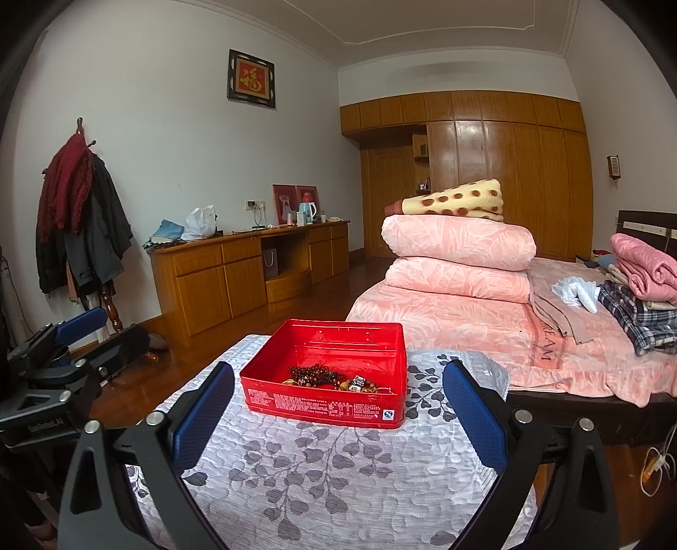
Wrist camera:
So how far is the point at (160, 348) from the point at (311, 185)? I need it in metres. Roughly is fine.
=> The point at (160, 348) and the point at (311, 185) are 2.55m apart.
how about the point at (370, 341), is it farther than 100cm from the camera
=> No
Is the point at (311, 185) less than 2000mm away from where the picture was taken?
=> No
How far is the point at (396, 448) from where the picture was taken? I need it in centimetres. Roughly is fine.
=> The camera sees the point at (396, 448) at a depth of 29cm.
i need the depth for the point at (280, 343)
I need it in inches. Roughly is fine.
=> From where the picture was taken, the point at (280, 343) is about 20in away.
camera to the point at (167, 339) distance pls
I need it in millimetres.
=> The point at (167, 339) lies at roughly 1616mm from the camera.
